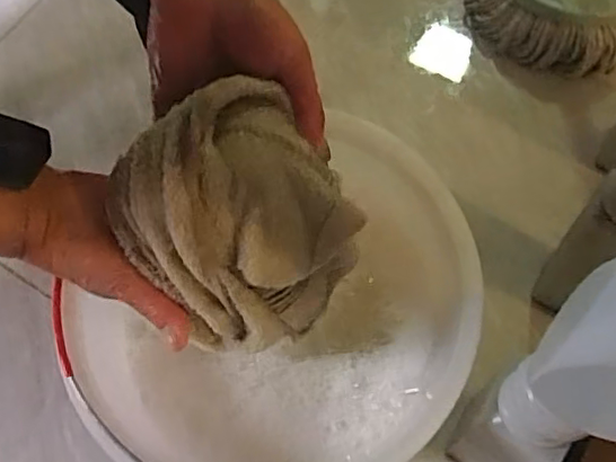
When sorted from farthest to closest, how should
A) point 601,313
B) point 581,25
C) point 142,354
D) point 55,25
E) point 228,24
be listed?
point 55,25 → point 581,25 → point 142,354 → point 228,24 → point 601,313

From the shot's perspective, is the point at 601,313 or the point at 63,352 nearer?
the point at 601,313

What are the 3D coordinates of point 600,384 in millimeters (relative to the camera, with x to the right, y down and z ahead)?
(121, 63, 264)

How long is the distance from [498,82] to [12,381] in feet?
2.014

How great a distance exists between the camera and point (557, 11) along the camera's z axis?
70.5cm

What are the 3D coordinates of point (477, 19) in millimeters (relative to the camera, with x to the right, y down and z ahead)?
(202, -252, 764)

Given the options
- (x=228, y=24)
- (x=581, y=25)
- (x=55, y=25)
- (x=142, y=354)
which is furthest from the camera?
(x=55, y=25)

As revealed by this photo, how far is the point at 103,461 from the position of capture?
594 mm

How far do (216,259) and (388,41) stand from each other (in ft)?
1.841

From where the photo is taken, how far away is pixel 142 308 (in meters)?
0.378

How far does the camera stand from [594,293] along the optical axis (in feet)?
0.861

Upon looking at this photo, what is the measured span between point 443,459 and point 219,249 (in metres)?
0.362

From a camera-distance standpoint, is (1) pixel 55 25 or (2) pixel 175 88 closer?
(2) pixel 175 88

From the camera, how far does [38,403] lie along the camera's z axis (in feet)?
2.026

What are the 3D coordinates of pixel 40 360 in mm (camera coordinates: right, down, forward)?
(-265, 128, 634)

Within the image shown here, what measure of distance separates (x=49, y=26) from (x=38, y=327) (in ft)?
1.290

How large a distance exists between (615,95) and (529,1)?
0.142m

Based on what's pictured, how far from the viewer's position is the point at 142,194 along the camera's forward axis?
0.322 meters

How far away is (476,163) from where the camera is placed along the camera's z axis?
715 millimetres

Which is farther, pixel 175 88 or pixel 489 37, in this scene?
pixel 489 37

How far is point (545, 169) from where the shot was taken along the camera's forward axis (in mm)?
696

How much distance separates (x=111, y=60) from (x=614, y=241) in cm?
60.7

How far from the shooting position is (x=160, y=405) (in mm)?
483
